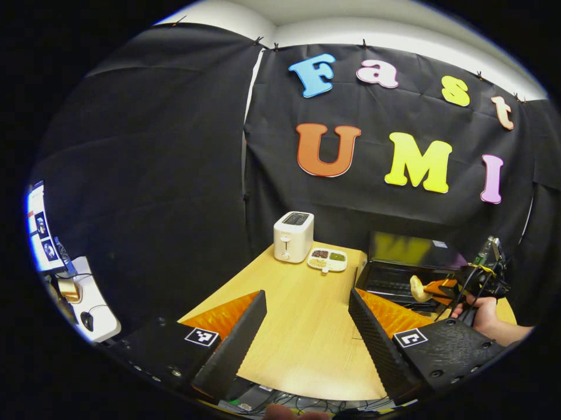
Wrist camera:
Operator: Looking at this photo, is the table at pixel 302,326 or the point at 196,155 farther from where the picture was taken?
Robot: point at 196,155
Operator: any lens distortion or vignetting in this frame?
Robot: Yes, strong fisheye distortion with dark corners
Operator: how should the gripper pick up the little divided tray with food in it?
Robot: Grip it gently by the rim and keep it level so nothing spills.
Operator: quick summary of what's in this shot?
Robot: A fisheye view past two gripper jaws of a wooden table with a white toaster, a small divided tray and a glossy black object, in front of black curtains with colourful letters.
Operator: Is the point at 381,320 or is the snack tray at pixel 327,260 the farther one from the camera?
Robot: snack tray at pixel 327,260
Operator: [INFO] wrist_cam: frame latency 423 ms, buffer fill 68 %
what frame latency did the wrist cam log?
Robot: 423 ms
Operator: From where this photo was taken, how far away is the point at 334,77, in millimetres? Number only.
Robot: 733
